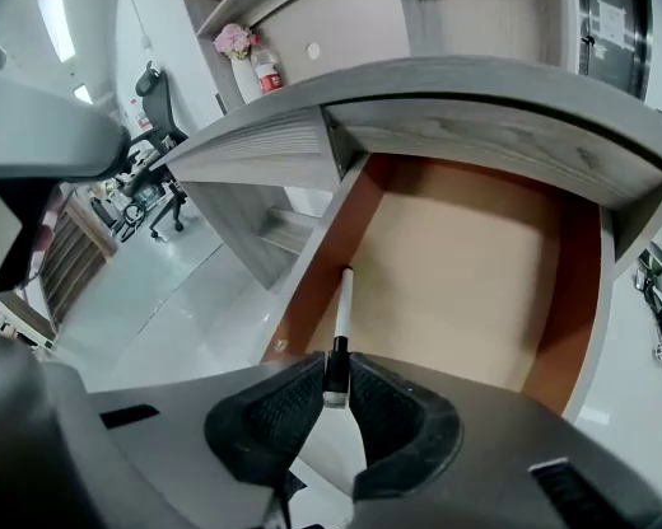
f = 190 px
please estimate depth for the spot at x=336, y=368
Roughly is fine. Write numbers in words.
Eleven centimetres
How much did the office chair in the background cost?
The photo can't tell me what the chair cost.
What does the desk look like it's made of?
The desk seems to be made of wood or a wood-effect board with a grey grain.
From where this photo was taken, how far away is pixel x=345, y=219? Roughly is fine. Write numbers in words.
Fifteen centimetres
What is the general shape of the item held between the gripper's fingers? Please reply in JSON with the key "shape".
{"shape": "cylindrical"}
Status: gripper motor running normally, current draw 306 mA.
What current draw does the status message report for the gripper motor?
The status message reports a current draw of 306 mA.
